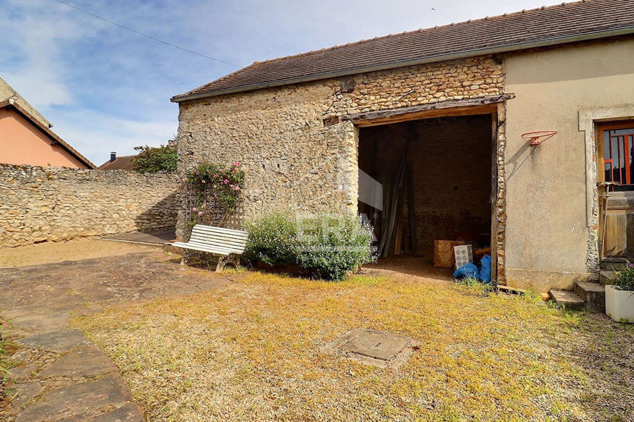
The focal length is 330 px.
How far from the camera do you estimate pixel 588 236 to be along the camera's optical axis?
4.65 metres

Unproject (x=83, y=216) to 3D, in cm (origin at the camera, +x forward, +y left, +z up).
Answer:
(1115, 739, -16)

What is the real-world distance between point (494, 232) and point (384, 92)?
3251 millimetres

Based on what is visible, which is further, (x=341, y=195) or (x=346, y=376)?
(x=341, y=195)

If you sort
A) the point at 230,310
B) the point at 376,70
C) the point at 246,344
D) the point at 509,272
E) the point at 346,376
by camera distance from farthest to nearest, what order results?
the point at 376,70, the point at 509,272, the point at 230,310, the point at 246,344, the point at 346,376

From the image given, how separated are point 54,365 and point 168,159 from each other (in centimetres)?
2044

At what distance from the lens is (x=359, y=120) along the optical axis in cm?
657

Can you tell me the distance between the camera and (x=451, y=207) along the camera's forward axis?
9.90 meters

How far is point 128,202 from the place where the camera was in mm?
12507

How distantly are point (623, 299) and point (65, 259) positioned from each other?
33.9ft

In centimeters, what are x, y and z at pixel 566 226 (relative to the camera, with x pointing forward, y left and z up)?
(478, -373, -23)

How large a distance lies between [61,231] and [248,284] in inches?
319

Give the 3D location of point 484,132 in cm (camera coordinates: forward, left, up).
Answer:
(948, -490, 231)

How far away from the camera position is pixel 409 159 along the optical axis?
10576 millimetres

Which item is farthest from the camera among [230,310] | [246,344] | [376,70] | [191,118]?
[191,118]

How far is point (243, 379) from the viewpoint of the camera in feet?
8.46

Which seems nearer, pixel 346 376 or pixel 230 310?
pixel 346 376

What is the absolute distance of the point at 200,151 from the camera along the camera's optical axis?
8.67 m

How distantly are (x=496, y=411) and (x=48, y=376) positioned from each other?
10.5 feet

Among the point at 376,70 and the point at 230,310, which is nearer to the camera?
the point at 230,310

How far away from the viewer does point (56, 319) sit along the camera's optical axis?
156 inches

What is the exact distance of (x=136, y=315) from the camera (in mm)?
4095

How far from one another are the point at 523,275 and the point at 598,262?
99 cm
